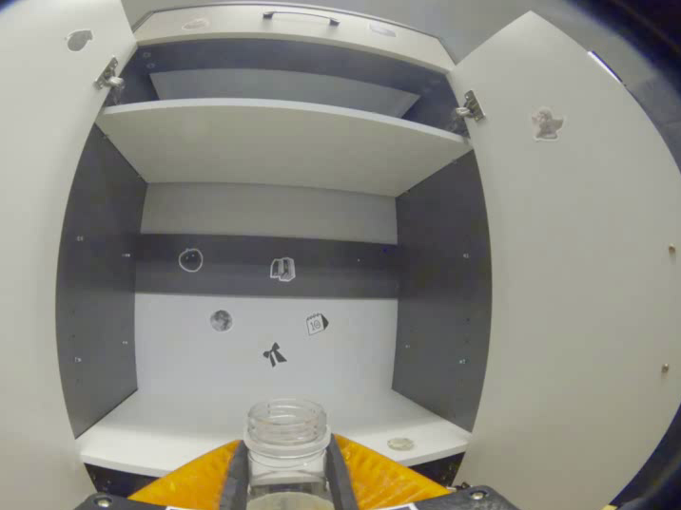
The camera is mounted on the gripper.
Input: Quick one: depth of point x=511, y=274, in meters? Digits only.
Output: 0.325
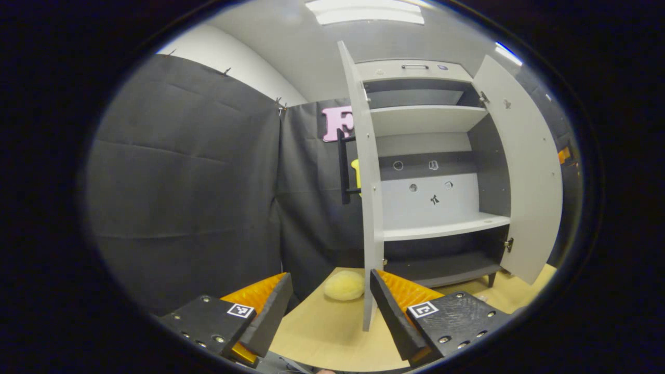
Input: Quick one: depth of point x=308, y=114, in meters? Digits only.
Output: 1.144
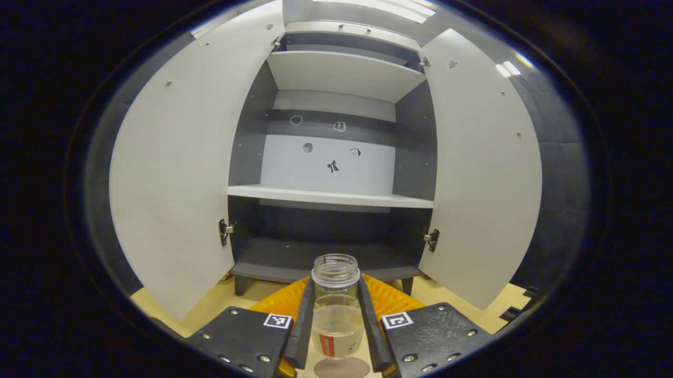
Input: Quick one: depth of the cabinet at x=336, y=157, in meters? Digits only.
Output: 0.601
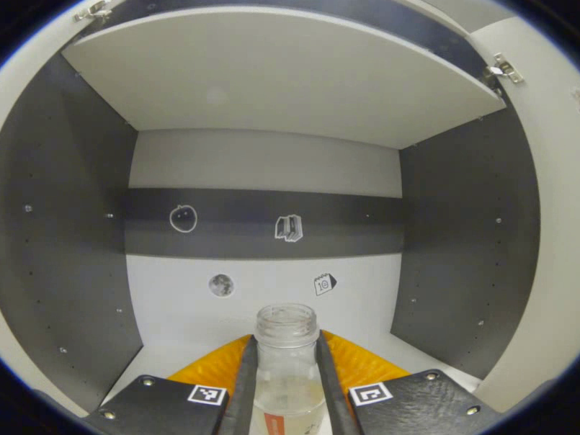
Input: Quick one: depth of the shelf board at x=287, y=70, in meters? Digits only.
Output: 0.202
